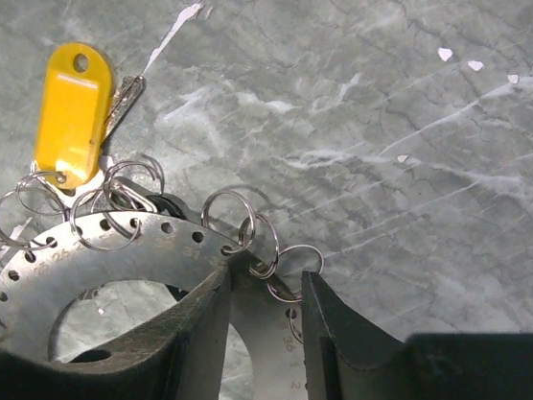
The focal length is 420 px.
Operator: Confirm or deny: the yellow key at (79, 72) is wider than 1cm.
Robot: yes
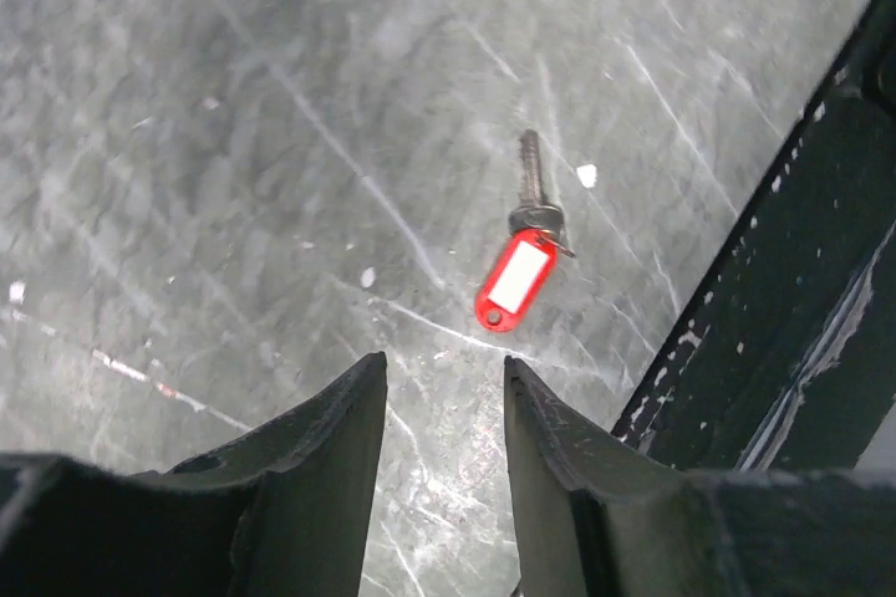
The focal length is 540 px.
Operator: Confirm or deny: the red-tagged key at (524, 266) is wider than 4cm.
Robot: no
